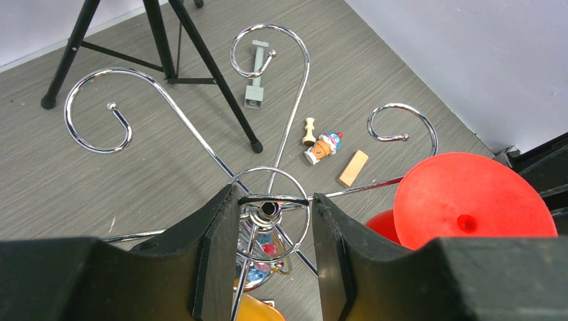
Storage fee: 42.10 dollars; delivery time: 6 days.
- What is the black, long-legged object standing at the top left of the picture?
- The legs of a tripod or stand.
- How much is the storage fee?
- 42.10 dollars
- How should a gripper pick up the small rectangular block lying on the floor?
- Close the fingers gently on its two long sides and lift it straight up.
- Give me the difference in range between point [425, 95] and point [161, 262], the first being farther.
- 60.6 centimeters.
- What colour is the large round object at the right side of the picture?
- It is bright red.
